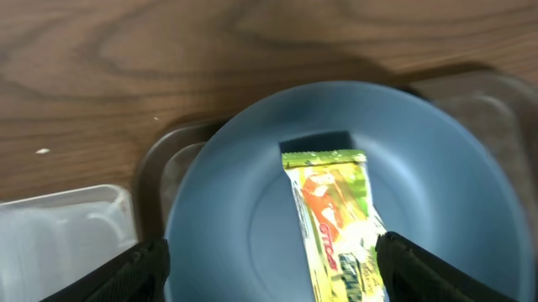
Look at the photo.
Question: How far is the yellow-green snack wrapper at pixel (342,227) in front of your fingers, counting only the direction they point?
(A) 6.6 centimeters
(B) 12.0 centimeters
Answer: (A)

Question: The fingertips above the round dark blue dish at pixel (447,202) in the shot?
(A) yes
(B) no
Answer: (B)

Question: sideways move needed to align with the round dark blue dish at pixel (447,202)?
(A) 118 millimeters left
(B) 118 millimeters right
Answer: (B)

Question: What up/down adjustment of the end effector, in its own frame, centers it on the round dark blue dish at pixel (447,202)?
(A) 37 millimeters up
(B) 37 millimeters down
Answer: (B)

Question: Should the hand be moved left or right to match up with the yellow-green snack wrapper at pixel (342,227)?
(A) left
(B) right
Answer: (B)

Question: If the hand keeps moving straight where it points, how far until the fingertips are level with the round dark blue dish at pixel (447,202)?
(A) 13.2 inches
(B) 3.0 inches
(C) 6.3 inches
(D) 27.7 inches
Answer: (B)

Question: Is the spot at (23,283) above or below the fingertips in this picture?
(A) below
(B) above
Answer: (A)

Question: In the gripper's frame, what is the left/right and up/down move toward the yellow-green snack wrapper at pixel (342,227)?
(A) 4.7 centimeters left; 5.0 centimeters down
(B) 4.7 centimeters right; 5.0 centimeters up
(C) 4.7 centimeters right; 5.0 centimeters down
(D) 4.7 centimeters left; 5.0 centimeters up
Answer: (C)

